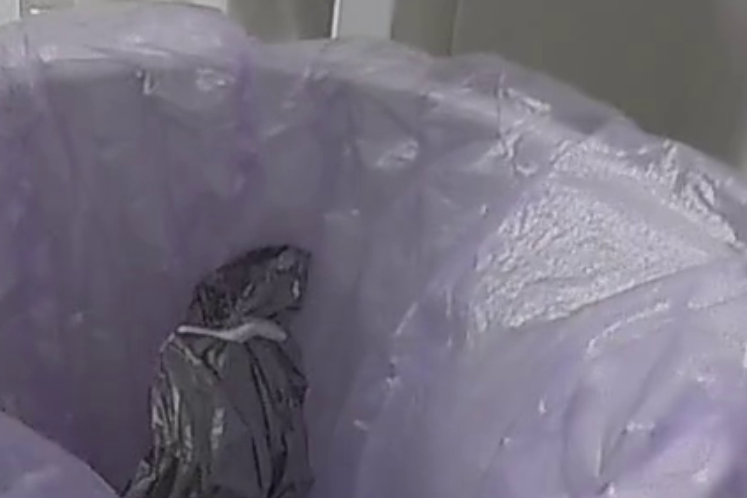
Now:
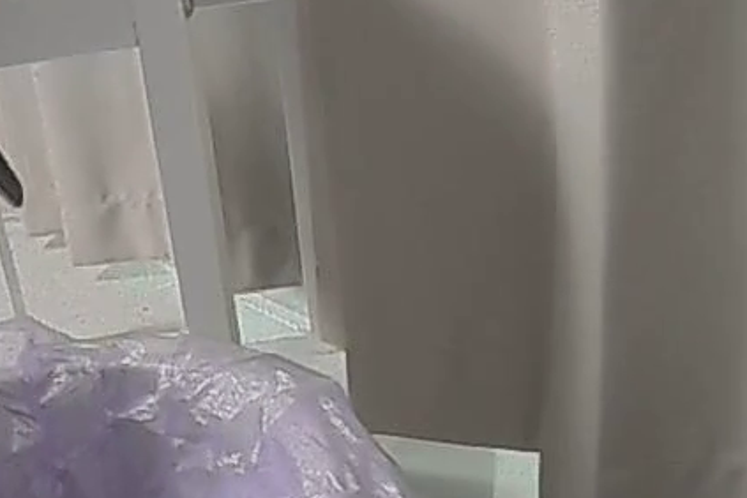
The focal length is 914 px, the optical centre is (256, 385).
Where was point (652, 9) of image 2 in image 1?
out of view
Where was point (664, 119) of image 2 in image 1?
out of view
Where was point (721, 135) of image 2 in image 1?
out of view
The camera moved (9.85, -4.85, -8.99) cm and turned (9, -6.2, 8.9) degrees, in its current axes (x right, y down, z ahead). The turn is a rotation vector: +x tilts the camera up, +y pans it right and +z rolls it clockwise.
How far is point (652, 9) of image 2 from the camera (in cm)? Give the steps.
Same point in image 1: out of view, so can't triangulate
Depth ~ 37.4 cm
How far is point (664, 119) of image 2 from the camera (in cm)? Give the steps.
Same point in image 1: out of view, so can't triangulate
Depth ~ 39.5 cm
